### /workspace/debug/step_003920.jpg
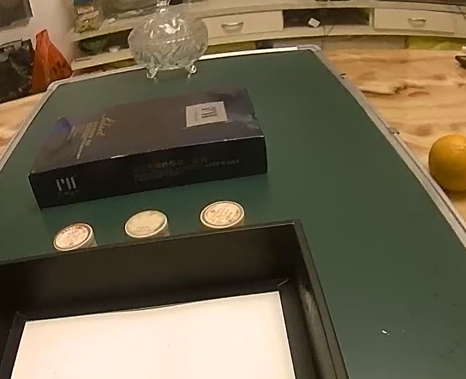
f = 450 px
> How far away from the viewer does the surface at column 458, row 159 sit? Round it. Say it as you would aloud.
nineteen inches
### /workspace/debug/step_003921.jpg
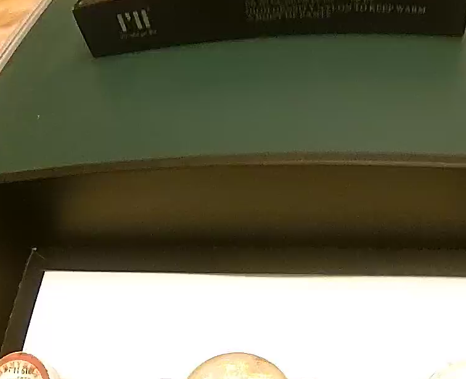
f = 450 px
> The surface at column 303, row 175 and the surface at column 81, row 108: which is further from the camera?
the surface at column 81, row 108
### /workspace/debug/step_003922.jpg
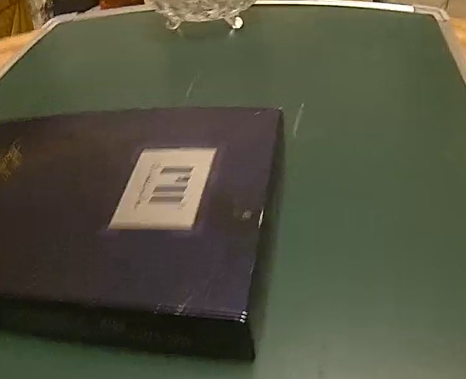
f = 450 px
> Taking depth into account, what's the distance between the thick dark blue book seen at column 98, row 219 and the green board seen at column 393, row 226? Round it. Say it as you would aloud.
seven inches
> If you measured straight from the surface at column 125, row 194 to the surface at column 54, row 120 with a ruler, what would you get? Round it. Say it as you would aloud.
five inches
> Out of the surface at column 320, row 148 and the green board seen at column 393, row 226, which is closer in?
the green board seen at column 393, row 226
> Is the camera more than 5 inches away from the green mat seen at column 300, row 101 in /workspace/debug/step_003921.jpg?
yes
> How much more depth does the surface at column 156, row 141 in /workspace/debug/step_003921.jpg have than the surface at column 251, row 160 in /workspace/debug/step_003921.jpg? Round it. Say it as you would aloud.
four inches
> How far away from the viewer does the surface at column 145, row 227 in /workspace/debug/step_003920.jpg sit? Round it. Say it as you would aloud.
seventeen inches
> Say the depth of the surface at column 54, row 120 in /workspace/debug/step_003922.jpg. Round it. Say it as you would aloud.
fourteen inches
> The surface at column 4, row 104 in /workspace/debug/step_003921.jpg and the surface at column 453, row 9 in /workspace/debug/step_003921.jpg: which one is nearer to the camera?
the surface at column 453, row 9 in /workspace/debug/step_003921.jpg
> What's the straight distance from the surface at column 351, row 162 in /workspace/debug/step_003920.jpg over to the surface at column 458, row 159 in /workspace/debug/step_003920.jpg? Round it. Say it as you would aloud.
five inches
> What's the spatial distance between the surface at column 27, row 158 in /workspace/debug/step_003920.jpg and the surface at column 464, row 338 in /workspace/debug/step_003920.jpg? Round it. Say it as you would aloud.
twenty-five inches
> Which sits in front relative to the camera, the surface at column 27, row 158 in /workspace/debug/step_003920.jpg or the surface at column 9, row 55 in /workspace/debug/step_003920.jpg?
the surface at column 27, row 158 in /workspace/debug/step_003920.jpg
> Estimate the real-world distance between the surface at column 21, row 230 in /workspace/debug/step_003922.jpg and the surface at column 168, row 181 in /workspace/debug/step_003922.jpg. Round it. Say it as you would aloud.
four inches
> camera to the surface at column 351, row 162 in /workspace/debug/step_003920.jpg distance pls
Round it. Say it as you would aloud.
twenty-two inches
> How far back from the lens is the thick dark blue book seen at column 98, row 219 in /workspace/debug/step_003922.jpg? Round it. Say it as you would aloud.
ten inches
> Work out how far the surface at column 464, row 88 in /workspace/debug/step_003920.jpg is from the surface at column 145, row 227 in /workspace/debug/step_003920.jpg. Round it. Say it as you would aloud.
twenty-seven inches
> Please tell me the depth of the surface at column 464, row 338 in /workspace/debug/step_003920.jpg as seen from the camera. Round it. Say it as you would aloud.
twelve inches
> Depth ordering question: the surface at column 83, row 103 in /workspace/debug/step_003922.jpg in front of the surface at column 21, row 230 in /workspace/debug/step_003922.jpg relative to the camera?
no
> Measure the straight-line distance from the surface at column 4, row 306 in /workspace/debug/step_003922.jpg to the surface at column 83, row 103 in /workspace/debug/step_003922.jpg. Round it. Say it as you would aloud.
eleven inches
